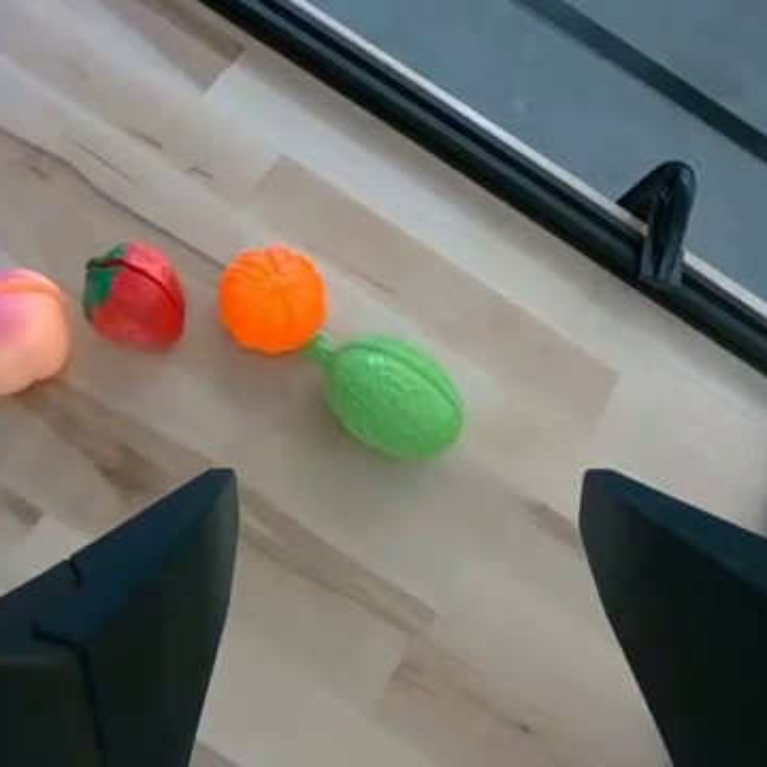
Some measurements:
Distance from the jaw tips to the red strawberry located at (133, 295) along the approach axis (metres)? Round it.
About 0.20 metres.
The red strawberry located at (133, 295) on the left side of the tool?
yep
